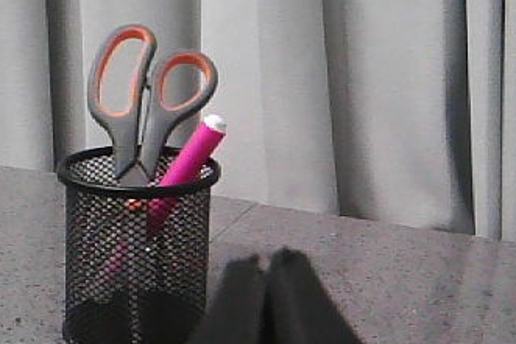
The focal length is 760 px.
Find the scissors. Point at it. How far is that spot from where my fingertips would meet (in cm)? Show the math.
Where the fingertips would meet: at (275, 312), depth ≈ 11.7 cm
Scissors: at (137, 140), depth ≈ 46.7 cm
Forward = object depth - fingertip depth = 46.7 - 11.7 = 35.0 cm
Right of the fingertips ≈ -8.2 cm
Down from the fingertips ≈ -1.0 cm
Total distance = √(forward² + right² + down²) = √(35.0² + (-8.2)² + (-1.0)²) = 36.0 cm
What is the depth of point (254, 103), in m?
0.663
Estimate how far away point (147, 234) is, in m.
0.413
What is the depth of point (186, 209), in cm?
41.7
